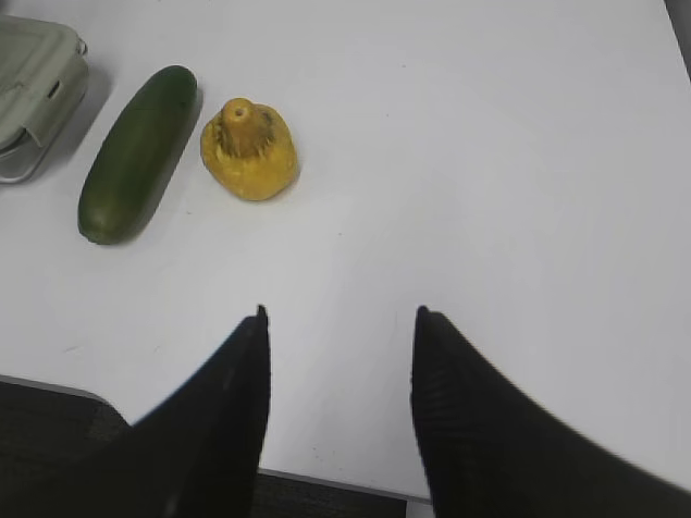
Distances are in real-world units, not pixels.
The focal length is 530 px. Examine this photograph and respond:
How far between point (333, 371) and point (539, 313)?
0.15m

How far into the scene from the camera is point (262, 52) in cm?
51.1

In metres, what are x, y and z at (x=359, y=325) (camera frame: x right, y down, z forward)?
(0.010, 0.046, 0.368)

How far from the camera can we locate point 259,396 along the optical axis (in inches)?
4.16

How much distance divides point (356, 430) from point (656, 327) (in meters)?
0.23

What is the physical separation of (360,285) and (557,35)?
37.6cm

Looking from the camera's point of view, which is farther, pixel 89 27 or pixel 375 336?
pixel 89 27

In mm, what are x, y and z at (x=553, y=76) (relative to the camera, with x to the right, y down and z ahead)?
(205, -180, 523)

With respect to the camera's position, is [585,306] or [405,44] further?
[405,44]

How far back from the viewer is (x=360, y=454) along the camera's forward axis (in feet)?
1.06

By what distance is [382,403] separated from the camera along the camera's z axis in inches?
13.43

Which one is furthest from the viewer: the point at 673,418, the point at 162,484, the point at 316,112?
the point at 316,112

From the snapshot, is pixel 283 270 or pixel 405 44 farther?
pixel 405 44

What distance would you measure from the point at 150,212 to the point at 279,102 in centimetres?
15.5

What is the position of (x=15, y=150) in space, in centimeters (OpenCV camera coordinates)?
(-22.7, -7.5, 37.0)

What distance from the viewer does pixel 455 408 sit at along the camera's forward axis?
0.290ft

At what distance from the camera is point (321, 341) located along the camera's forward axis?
0.36 meters

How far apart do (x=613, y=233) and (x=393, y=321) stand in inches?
7.76

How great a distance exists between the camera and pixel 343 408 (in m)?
0.34

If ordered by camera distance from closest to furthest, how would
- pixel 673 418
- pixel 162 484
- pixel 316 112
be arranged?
pixel 162 484, pixel 673 418, pixel 316 112

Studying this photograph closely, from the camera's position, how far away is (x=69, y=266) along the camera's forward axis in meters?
0.38

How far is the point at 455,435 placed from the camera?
8.9 centimetres

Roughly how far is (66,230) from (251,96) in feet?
0.63
